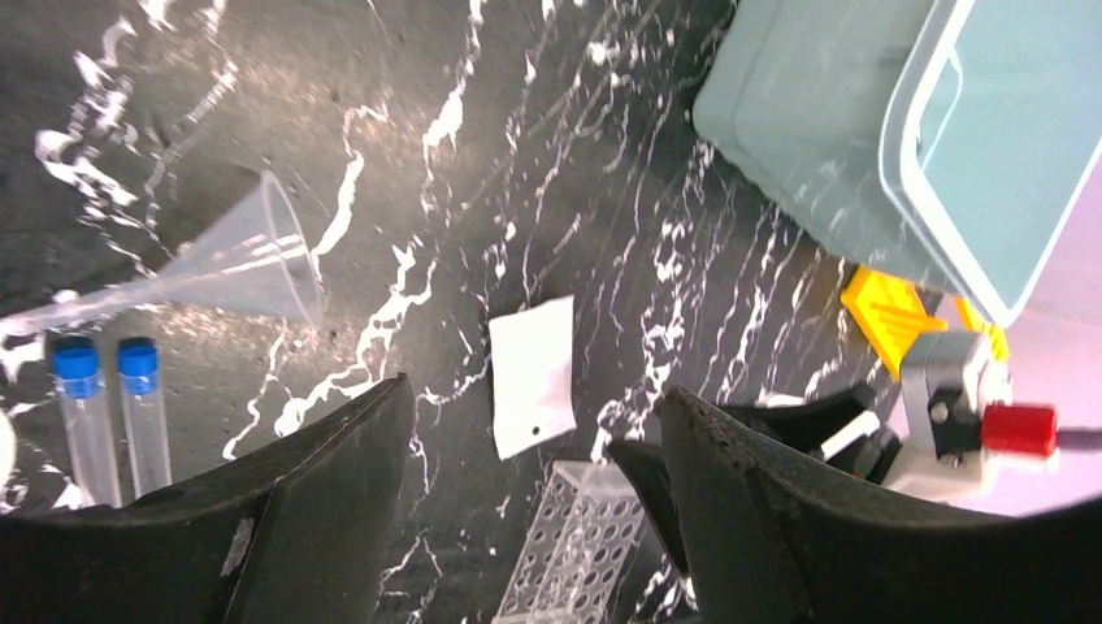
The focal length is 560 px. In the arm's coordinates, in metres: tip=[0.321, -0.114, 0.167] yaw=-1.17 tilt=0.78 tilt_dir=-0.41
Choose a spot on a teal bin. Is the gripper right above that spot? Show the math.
Teal bin: at (901, 111)
Spot straight below the gripper: (346, 259)
Gap right in the image ~ 0.195 m
Gap up in the image ~ 0.067 m
Image right, in the arm's axes = (cos(yaw), sin(yaw)) = (cos(-1.17), sin(-1.17)) = (0.390, -0.921)
Image up, in the arm's axes = (-sin(yaw), cos(yaw)) = (0.921, 0.390)
Move = gap right * image right + gap up * image up = 0.195 * (0.390, -0.921) + 0.067 * (0.921, 0.390) = (0.138, -0.153) m
Goal = tip + move = (0.321, -0.114) + (0.138, -0.153) = (0.459, -0.267) m
Distance to move = sqrt(0.138**2 + (-0.153)**2) = 0.206 m
Lined up (within 0.02 m)? 0.206 >= 0.02, so no
